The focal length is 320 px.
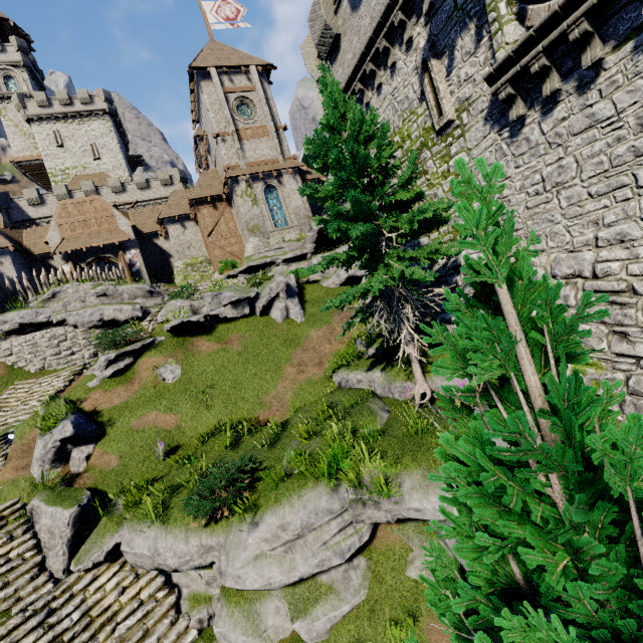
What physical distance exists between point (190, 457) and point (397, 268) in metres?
10.1

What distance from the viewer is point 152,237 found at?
107 feet

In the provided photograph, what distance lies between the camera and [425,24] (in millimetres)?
9984

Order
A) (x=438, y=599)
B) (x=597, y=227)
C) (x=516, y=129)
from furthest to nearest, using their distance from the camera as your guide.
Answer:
1. (x=516, y=129)
2. (x=597, y=227)
3. (x=438, y=599)

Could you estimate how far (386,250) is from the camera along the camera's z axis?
964 centimetres

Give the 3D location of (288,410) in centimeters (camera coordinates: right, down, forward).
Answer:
(-137, 374, 1351)

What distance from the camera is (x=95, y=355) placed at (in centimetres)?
2058

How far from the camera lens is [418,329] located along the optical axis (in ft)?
41.1

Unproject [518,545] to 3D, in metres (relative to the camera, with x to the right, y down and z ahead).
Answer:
(0.83, 0.94, 1.36)

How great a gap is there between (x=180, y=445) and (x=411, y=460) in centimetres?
992

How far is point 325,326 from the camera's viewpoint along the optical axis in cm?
1788

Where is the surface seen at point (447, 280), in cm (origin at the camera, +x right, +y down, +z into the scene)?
(458, -148, 1167)

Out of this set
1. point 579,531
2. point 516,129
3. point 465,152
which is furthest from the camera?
point 465,152

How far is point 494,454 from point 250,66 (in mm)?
34680

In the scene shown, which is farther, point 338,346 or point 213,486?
point 338,346

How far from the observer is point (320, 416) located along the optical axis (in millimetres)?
10094

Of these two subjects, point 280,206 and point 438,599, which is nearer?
point 438,599

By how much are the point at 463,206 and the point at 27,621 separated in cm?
1338

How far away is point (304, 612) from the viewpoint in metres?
6.53

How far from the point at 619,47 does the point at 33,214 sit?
52.6 metres

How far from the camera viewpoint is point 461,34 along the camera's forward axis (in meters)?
9.07

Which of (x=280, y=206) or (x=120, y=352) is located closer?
(x=120, y=352)

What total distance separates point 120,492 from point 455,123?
16.4 metres
